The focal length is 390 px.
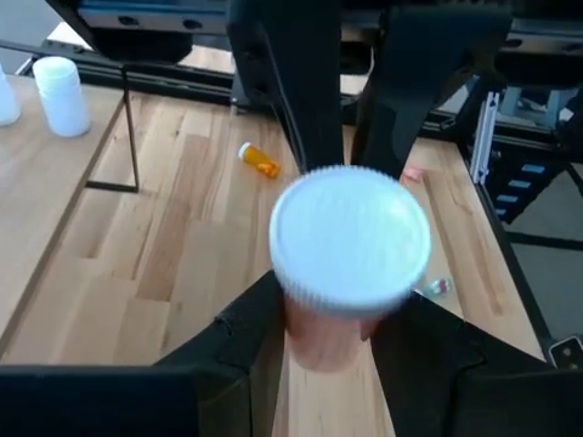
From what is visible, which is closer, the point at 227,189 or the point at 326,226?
the point at 326,226

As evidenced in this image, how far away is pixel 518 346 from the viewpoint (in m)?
0.47

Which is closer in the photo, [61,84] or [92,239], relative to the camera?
[61,84]

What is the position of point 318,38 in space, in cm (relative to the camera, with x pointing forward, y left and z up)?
(11.1, -0.8, 5.1)

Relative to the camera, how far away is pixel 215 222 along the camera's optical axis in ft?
1.68

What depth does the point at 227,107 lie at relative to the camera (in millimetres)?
674

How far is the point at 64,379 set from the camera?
34 mm

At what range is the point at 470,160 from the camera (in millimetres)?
700

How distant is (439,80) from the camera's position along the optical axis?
12.2 cm

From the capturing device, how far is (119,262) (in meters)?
0.45

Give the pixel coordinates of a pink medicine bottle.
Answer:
[329, 340]

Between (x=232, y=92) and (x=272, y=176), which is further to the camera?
(x=232, y=92)

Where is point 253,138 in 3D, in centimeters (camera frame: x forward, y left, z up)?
(63.2, 6.1, 12.7)

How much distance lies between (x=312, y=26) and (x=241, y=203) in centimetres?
43.7

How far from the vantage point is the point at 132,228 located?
481 mm

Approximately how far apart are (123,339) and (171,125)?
0.35 meters

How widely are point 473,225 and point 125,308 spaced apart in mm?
496

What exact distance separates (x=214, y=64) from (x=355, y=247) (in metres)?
0.74
